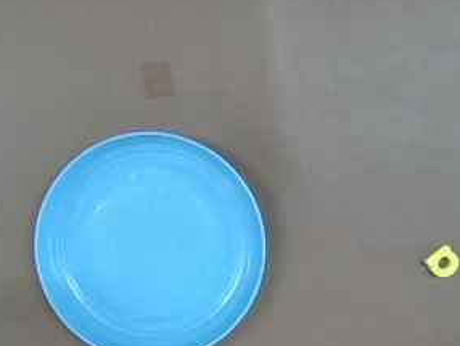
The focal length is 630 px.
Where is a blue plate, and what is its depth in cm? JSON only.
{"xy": [151, 247], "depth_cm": 55.1}
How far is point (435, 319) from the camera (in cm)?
55.7
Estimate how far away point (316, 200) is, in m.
0.545
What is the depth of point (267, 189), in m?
0.545
